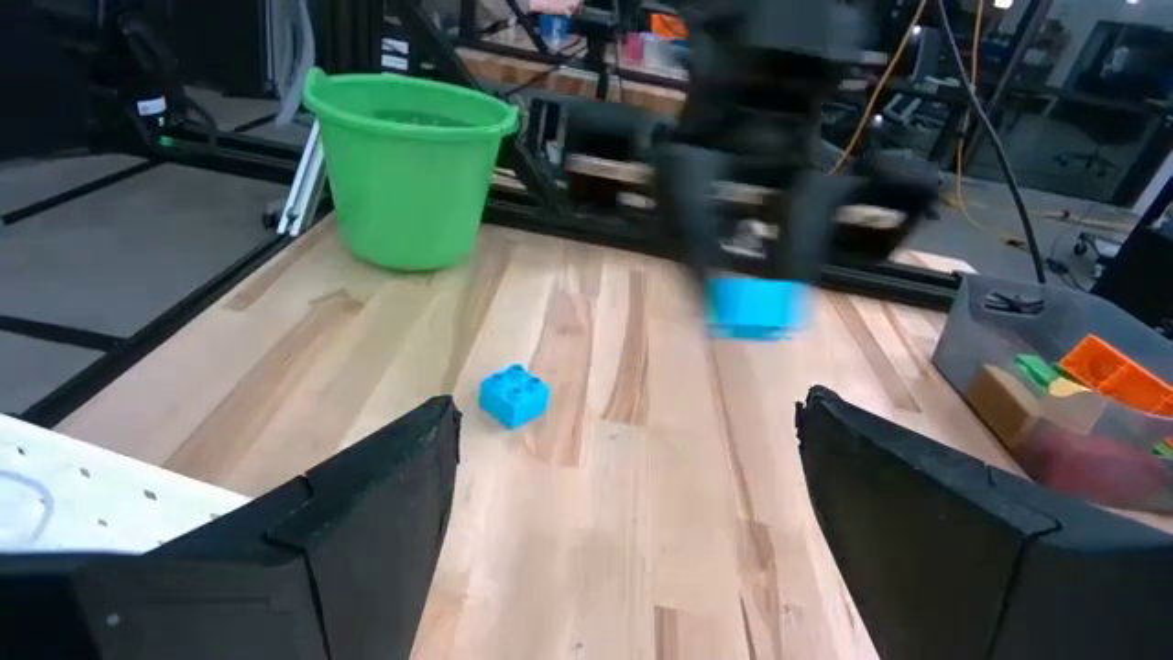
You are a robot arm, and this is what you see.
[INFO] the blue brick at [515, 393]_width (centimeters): 3.5
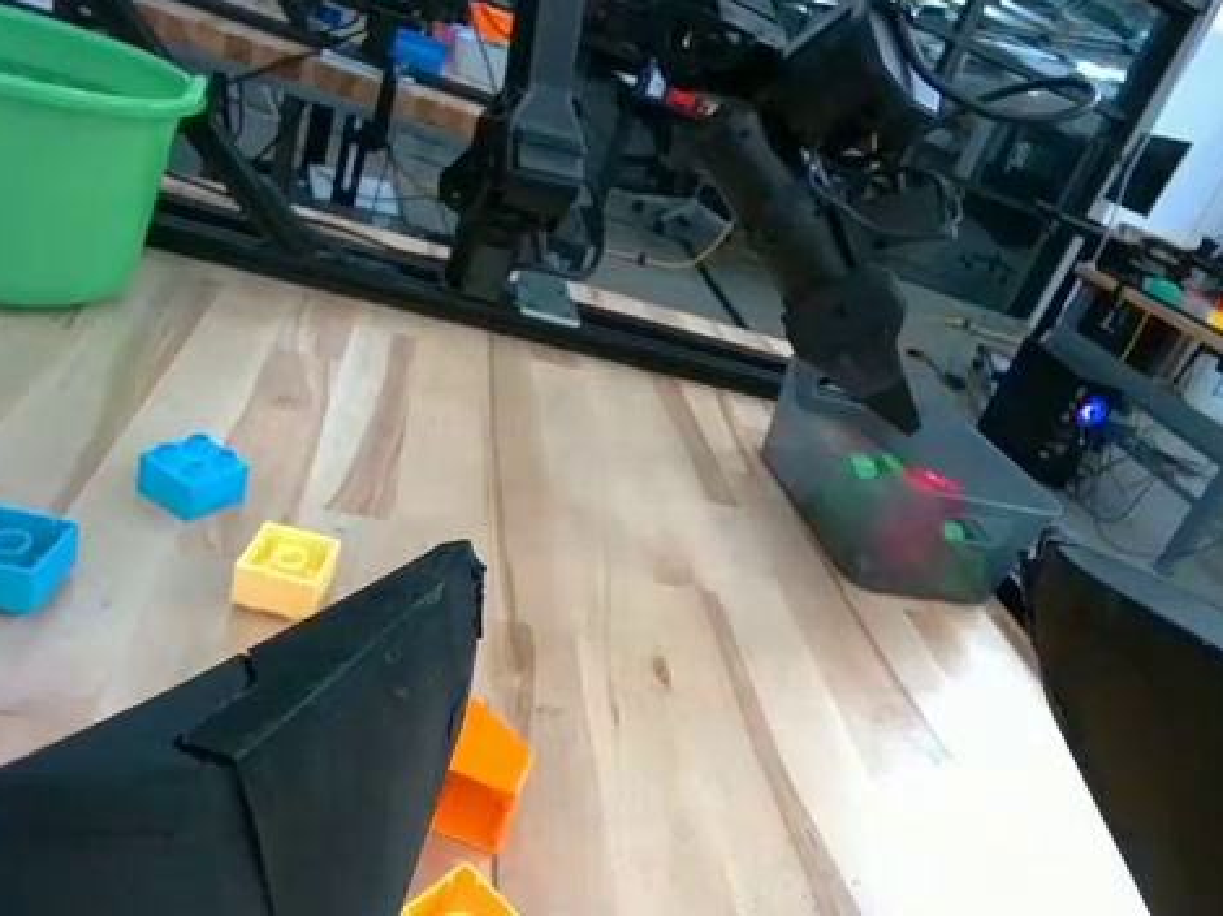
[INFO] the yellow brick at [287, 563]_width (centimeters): 3.6
